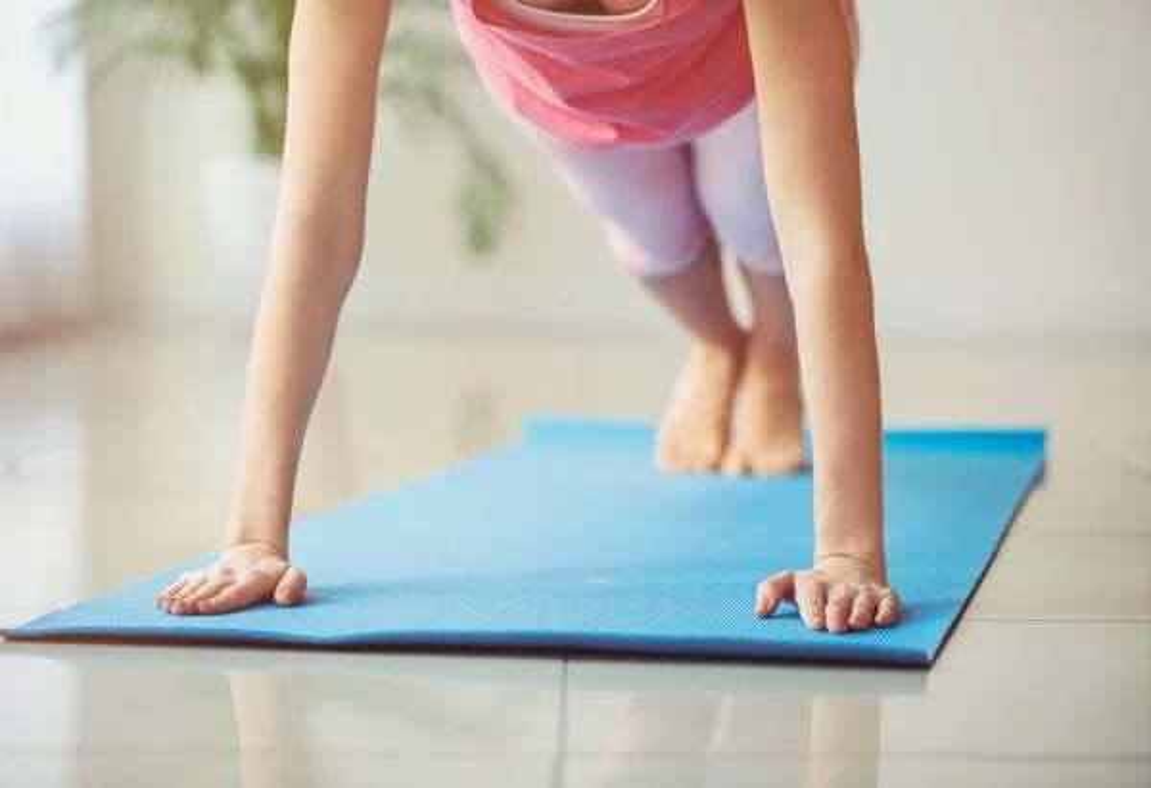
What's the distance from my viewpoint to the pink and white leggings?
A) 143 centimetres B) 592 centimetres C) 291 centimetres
C
